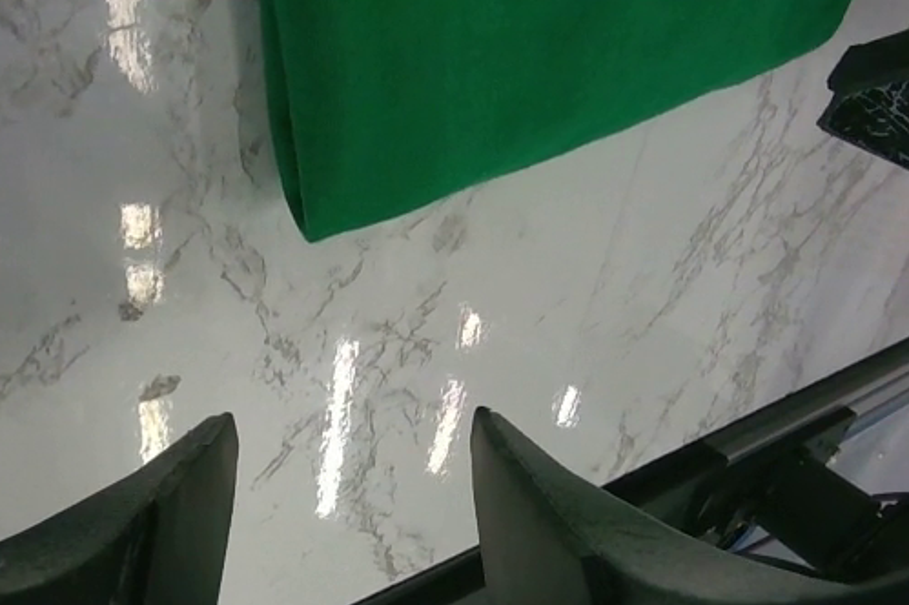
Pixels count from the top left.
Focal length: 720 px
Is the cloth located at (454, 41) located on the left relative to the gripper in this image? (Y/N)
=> N
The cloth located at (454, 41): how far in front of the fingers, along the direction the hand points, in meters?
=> The cloth located at (454, 41): 0.067 m.
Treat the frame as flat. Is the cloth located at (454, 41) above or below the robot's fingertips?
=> In the frame, the cloth located at (454, 41) is above the robot's fingertips.
